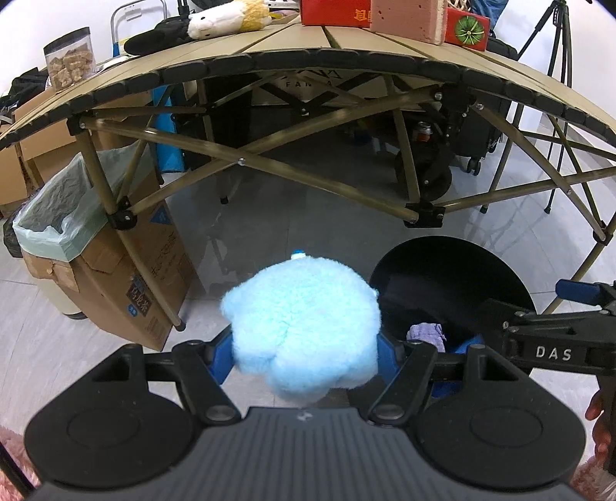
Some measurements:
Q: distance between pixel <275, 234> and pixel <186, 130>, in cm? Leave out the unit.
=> 47.3
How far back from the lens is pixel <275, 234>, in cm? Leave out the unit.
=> 75.1
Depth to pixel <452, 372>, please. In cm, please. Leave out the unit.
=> 8.7
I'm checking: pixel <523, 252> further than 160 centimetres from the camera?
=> no
